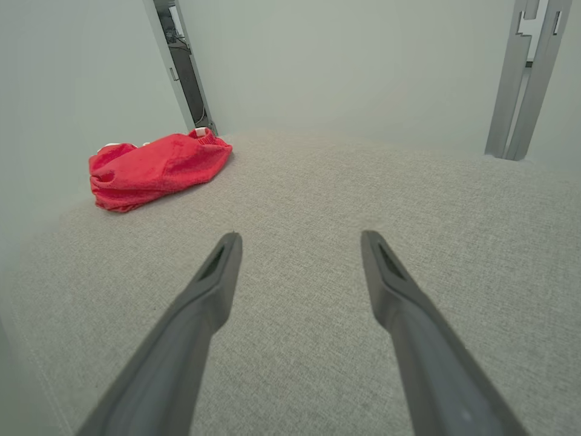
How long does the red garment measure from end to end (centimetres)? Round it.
18 cm

